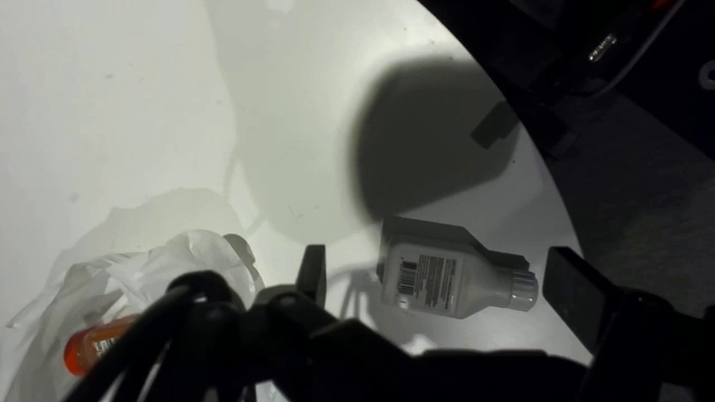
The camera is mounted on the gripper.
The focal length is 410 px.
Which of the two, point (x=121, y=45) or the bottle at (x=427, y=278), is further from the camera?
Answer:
Point (x=121, y=45).
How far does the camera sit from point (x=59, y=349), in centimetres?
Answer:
40.9 cm.
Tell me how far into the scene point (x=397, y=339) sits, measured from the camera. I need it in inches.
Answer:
14.5 in.
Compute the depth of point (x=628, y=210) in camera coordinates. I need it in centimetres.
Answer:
93.7 cm.
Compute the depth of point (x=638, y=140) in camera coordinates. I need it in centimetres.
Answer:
91.8 cm.
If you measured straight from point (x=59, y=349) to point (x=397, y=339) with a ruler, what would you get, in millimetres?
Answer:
337 mm.
